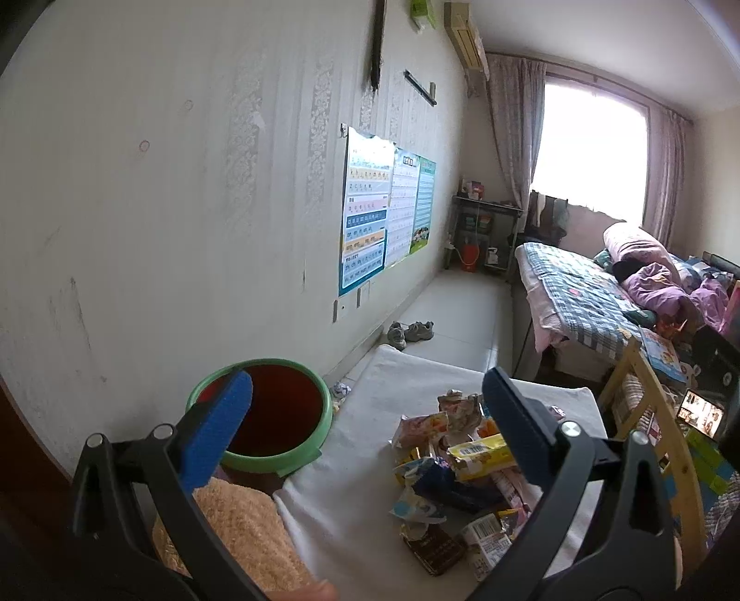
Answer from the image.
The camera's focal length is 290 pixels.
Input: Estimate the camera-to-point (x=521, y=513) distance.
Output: 0.22 metres
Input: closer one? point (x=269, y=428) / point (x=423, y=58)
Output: Point (x=269, y=428)
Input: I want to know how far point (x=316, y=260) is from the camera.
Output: 0.84 metres
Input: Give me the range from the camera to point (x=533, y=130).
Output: 2.22 metres
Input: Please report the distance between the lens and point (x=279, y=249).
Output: 0.68 metres
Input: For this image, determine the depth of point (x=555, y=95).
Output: 2.00 metres
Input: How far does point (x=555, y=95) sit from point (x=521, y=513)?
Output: 3.45 metres
